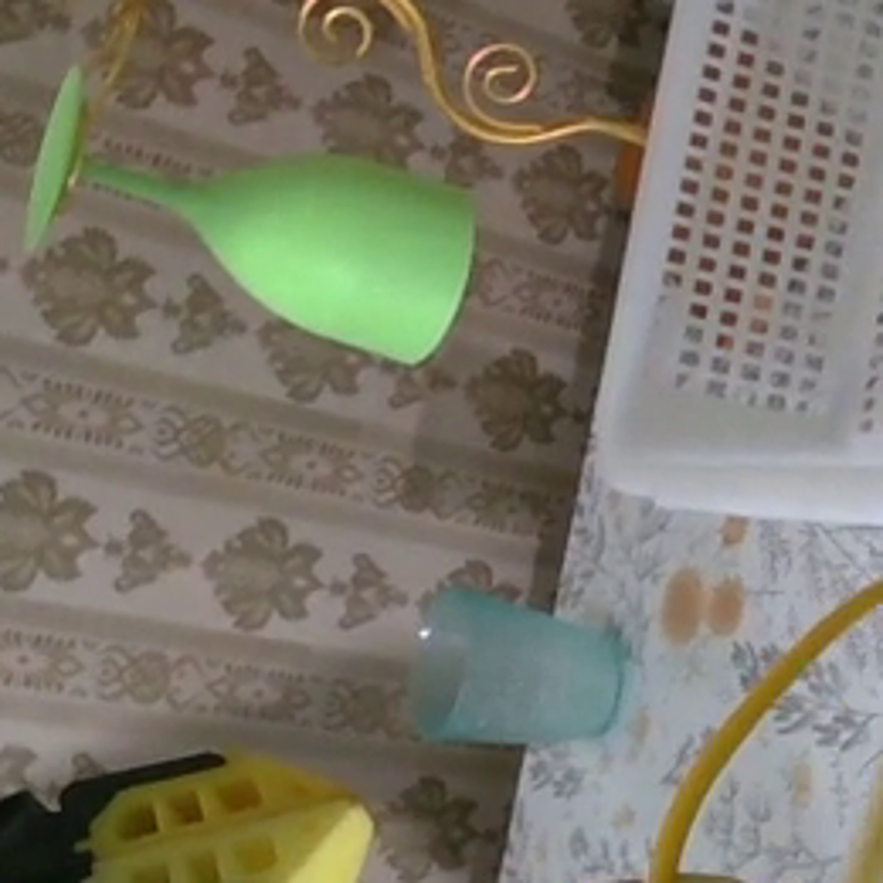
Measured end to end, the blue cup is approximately 0.109 metres.
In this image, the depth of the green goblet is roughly 0.547 metres.
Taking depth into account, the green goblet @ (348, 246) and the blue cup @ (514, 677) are 0.238 metres apart.
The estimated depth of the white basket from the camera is 0.592 metres.
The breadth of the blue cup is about 0.068 metres.
